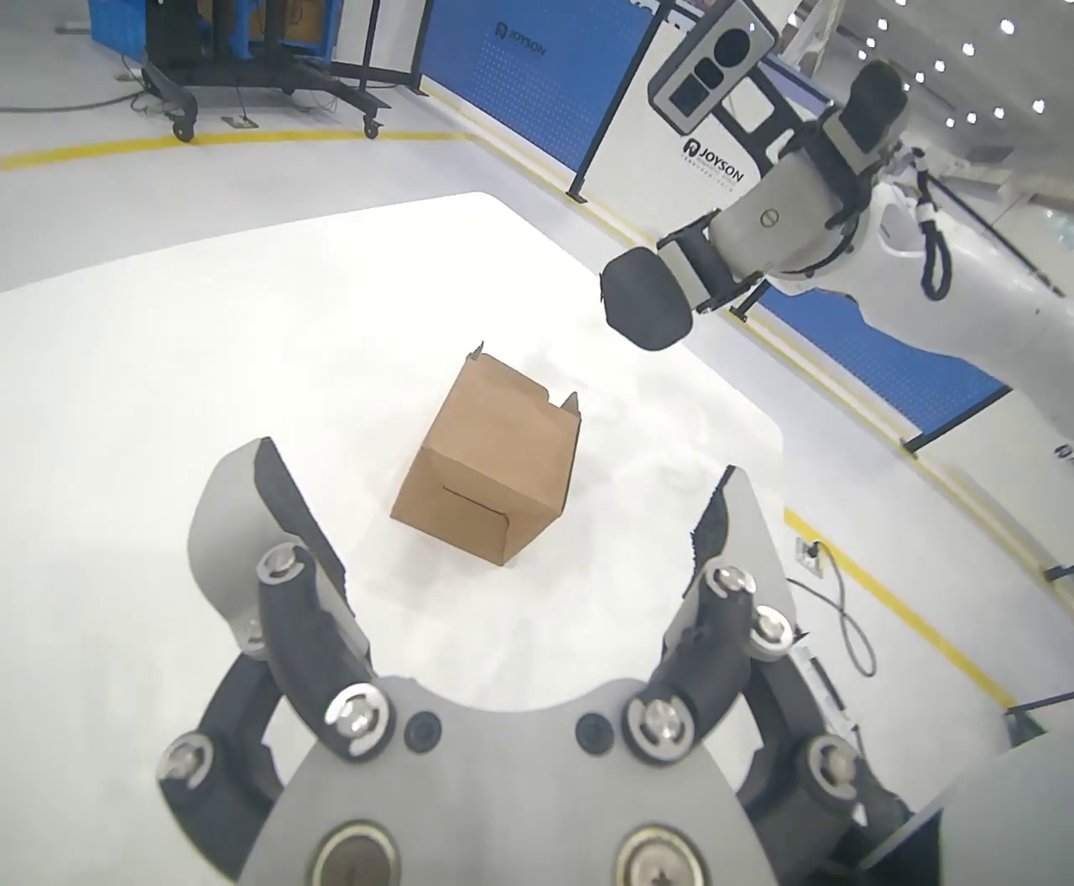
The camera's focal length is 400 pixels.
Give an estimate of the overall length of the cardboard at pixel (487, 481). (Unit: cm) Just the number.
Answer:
11.5
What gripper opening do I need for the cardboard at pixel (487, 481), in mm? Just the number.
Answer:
80
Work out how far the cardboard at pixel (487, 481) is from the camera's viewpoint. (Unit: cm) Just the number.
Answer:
20.6
